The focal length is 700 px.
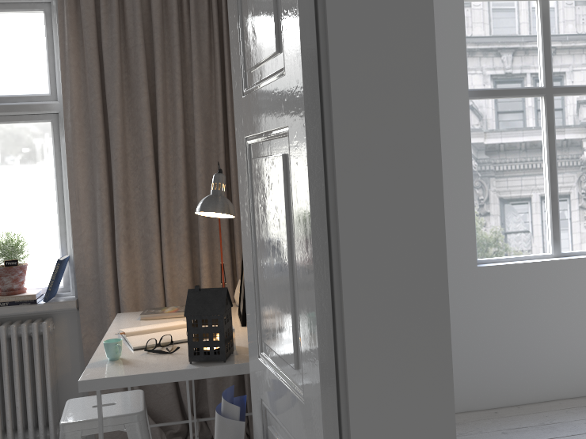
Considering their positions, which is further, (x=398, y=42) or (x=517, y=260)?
(x=517, y=260)

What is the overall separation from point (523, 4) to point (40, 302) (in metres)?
5.89

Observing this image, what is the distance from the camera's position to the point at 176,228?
3510 millimetres

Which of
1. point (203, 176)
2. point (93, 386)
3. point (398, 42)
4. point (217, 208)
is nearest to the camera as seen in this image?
point (398, 42)

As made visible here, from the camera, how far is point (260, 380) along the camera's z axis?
1959 mm

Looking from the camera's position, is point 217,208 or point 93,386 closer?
point 93,386

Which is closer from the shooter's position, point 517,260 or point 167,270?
point 167,270

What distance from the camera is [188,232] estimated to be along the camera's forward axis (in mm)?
3515

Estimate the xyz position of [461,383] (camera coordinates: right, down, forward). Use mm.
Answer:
(933, 908, 3890)

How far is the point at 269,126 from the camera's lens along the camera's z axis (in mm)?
1661

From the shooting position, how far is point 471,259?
3.85 meters

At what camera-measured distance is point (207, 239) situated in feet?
11.4

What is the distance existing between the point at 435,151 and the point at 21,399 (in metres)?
2.79

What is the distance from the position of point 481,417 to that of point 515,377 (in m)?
0.32

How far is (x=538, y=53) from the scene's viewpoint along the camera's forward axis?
395 cm

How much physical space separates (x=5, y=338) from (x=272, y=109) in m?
2.38

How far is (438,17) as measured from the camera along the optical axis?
375 cm

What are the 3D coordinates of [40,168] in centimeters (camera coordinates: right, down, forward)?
(-128, -26, 364)

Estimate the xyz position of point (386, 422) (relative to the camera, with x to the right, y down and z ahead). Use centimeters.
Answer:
(19, 42, 145)

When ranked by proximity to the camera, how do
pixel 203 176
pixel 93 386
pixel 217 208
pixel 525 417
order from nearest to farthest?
1. pixel 93 386
2. pixel 217 208
3. pixel 203 176
4. pixel 525 417

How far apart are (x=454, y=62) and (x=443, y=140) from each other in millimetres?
435

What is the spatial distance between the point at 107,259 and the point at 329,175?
7.41 ft

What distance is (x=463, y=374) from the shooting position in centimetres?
389
